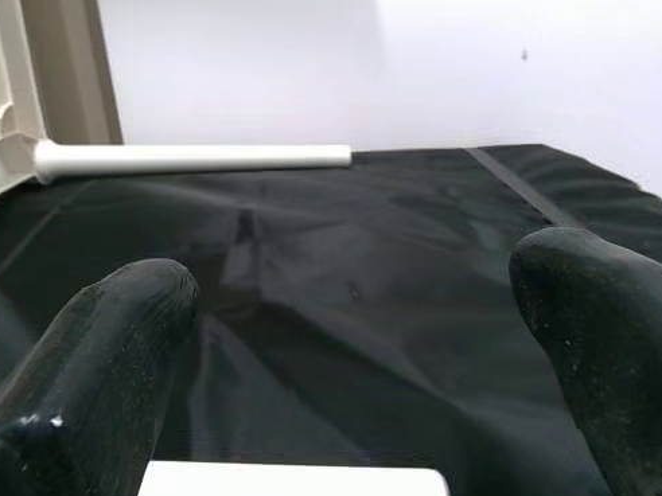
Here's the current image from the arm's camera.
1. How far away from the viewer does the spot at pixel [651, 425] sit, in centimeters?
6.8cm, roughly.
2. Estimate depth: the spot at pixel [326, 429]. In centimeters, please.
That's 20.6cm.
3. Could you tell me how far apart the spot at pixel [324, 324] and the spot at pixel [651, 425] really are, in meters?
About 0.215m apart.
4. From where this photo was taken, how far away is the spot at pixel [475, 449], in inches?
7.8in, roughly.
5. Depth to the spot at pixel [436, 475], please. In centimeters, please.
17.7cm.
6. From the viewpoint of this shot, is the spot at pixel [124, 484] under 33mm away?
no
